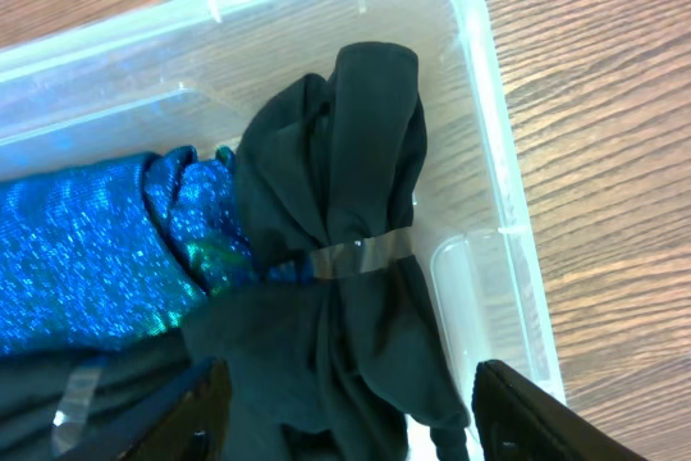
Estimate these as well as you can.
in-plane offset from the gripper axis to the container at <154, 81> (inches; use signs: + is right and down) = (-5, -2)
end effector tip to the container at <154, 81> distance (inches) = 9
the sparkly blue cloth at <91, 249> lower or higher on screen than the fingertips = higher
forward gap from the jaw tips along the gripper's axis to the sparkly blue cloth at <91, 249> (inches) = 4
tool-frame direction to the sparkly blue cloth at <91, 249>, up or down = down
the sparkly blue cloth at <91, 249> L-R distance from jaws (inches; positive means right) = -5
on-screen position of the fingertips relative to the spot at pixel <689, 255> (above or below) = below
